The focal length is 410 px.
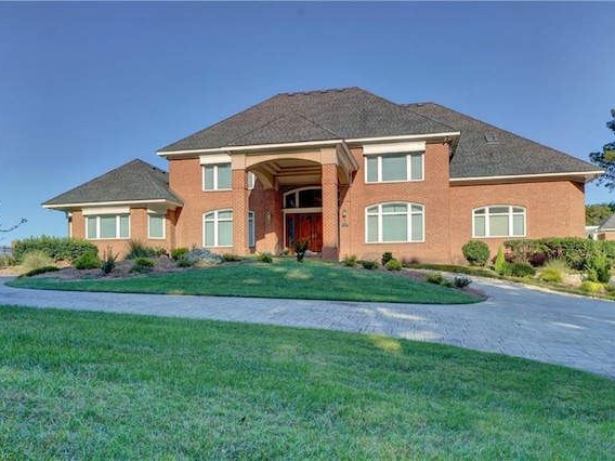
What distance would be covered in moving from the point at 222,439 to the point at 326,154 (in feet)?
52.5

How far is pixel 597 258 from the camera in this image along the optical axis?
17566 millimetres

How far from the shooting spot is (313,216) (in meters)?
23.5

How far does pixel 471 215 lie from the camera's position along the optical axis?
72.4ft

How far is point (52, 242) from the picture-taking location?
2203 centimetres

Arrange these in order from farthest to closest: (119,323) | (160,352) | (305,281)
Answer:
1. (305,281)
2. (119,323)
3. (160,352)

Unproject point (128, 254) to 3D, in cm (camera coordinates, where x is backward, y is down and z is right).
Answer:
(-2045, 119, -878)

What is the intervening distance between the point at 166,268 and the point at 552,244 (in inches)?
677

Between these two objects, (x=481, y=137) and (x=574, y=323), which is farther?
(x=481, y=137)

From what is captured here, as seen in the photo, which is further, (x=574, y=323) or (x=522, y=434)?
(x=574, y=323)

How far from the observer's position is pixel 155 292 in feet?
36.3

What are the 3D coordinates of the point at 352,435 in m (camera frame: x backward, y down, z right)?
(-2.61, 1.31, 0.29)

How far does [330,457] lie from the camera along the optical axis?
2292mm

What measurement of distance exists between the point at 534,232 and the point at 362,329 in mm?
17904

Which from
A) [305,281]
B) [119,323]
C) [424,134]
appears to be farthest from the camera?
[424,134]

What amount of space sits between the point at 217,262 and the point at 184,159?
1027 cm

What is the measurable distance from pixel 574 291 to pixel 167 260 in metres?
15.9

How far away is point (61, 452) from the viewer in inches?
83.9

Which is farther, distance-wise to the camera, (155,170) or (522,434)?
(155,170)

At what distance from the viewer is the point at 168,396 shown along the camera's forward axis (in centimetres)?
298

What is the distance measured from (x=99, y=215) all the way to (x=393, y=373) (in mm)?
24029

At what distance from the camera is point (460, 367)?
4903 millimetres

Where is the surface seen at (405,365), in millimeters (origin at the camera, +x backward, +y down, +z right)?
(-4820, 1598, 1164)
